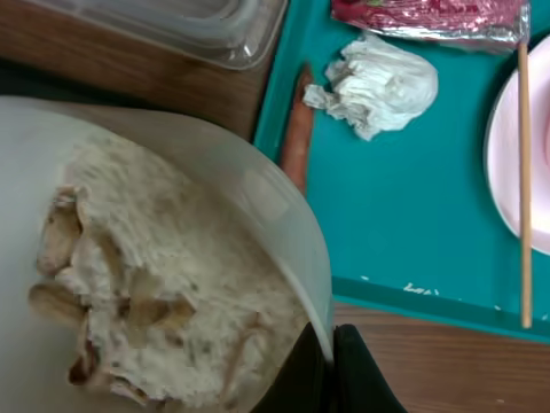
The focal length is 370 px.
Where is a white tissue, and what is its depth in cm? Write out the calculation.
Pixel: (382, 78)
Edges: (333, 62), (419, 114)
Span in the image = sqrt((419 - 333)^2 + (114 - 62)^2) = 100 px
Actual span: about 6.7 cm
Depth = focal length * actual span / span in the image = 370 * 6.7 / 100 = 24.8 cm
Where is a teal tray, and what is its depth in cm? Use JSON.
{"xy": [413, 225], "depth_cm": 29.8}
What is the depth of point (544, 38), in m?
0.263
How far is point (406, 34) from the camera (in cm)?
24.3
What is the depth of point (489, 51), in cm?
25.4
